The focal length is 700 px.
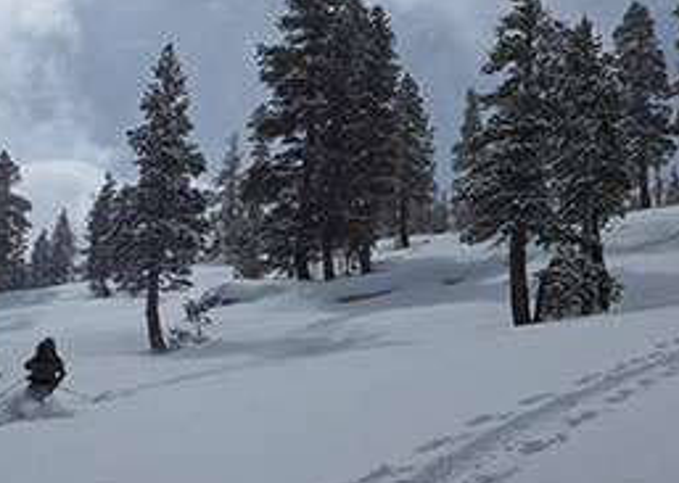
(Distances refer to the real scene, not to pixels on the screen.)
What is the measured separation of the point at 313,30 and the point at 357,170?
6.79m

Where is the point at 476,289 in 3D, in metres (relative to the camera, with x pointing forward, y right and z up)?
(26.56, 4.59, -1.71)

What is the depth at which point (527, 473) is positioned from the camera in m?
4.98

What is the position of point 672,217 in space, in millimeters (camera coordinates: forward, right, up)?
(33805, 13488, 934)

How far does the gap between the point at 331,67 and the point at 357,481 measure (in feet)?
96.9

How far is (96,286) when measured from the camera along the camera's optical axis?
5452 centimetres

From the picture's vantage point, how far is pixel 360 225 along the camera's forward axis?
32895mm

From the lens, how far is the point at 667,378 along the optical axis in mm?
8014

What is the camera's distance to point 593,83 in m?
24.9

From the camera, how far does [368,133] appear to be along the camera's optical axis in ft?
112

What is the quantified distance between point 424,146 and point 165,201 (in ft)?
111

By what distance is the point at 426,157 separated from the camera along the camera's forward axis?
185 ft

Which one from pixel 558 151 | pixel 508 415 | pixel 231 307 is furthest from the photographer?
pixel 231 307

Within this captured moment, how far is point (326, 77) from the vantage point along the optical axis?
3298 cm

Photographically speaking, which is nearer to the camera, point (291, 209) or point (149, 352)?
point (149, 352)

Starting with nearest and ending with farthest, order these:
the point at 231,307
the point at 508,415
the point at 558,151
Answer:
1. the point at 508,415
2. the point at 558,151
3. the point at 231,307

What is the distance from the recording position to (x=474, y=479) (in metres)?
4.92

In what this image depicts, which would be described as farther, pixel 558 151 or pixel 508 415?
pixel 558 151

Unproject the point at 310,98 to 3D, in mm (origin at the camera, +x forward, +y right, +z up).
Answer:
(32662, -1491, 6490)

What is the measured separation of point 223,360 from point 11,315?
1226 inches

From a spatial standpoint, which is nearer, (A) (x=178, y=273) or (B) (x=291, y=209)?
(A) (x=178, y=273)

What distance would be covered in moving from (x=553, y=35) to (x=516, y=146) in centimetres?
371

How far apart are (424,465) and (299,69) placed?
2944 centimetres
